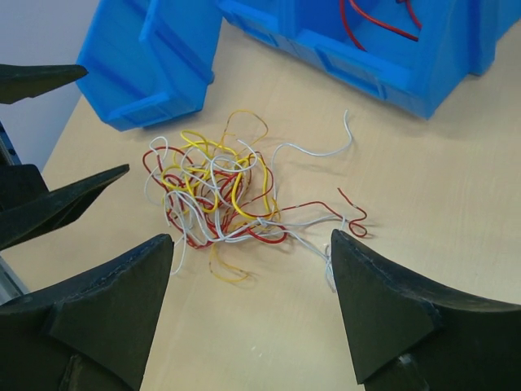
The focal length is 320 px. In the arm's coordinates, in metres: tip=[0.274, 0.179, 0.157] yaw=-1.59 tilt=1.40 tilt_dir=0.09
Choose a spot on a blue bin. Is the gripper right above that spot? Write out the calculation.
Blue bin: at (147, 54)
Going straight down, the gripper lands at: (347, 290)
Error right in the image ≈ -0.151 m
Error up in the image ≈ 0.250 m
Image right, in the arm's axes = (cos(yaw), sin(yaw)) = (cos(-1.59), sin(-1.59)) = (-0.019, -1.000)
Image up, in the arm's axes = (-sin(yaw), cos(yaw)) = (1.000, -0.019)
Move = error right * image right + error up * image up = -0.151 * (-0.019, -1.000) + 0.250 * (1.000, -0.019) = (0.253, 0.146) m
New position = tip + move = (0.274, 0.179) + (0.253, 0.146) = (0.527, 0.325) m
Distance to move = sqrt(0.253^2 + 0.146^2) = 0.292 m
Lined up (within 0.02 m)? 0.292 >= 0.02, so no
